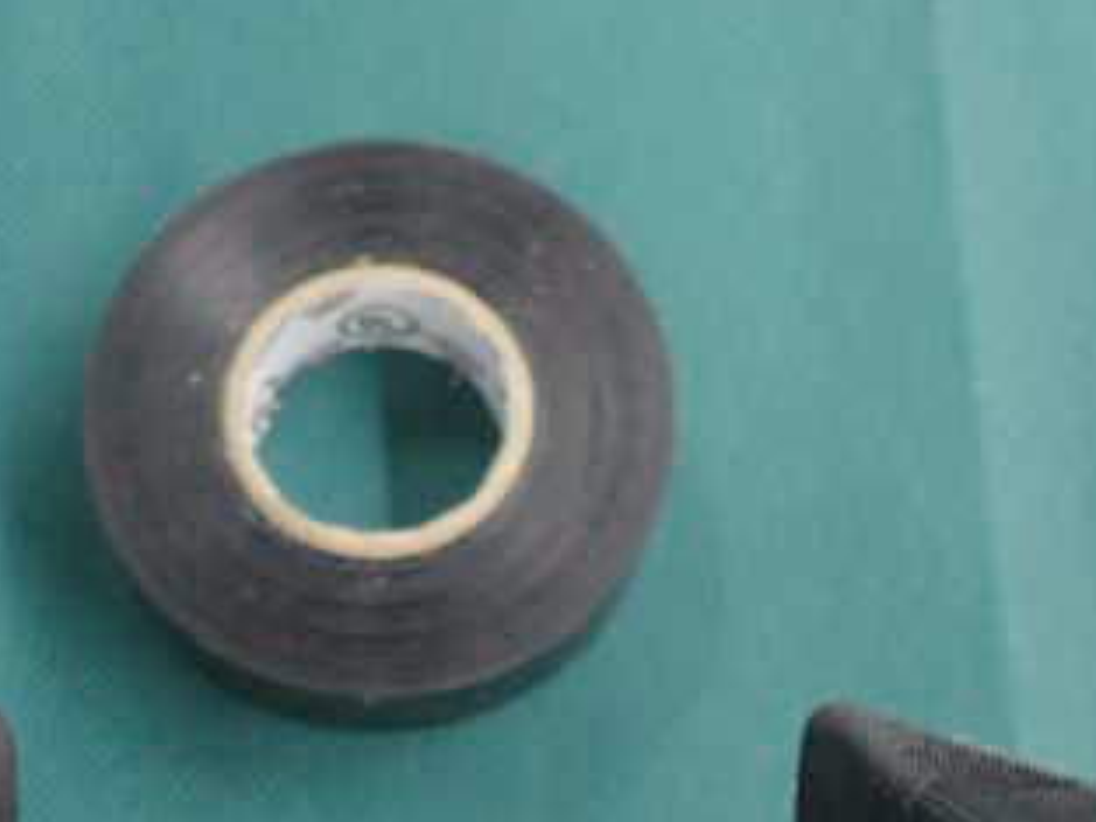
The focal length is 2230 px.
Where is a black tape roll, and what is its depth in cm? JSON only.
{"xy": [376, 243], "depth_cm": 26.8}
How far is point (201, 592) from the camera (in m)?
0.26
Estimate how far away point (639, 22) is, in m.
0.30
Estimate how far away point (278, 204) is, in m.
0.27
